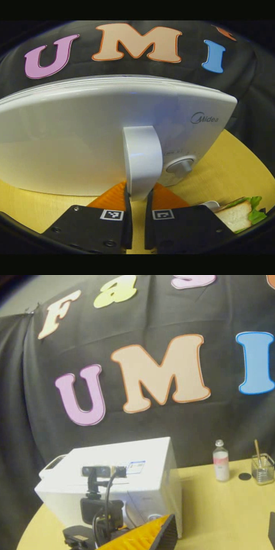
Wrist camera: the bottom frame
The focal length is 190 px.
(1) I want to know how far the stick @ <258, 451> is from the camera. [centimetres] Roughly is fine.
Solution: The distance from the camera to the stick @ <258, 451> is 58 centimetres.
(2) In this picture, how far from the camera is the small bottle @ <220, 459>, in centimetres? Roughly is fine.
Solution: From the viewpoint of this photo, the small bottle @ <220, 459> is 60 centimetres away.
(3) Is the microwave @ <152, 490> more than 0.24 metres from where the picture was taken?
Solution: yes
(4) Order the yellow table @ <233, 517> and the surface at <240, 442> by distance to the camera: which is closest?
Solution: Between the yellow table @ <233, 517> and the surface at <240, 442>, the one more in the foreground is the yellow table @ <233, 517>.
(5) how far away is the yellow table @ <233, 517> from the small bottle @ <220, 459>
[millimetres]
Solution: The small bottle @ <220, 459> and the yellow table @ <233, 517> sit about 251 millimetres from each other.
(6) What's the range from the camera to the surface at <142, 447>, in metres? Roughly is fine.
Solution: Along the camera's viewing axis, the surface at <142, 447> is 0.59 metres out.
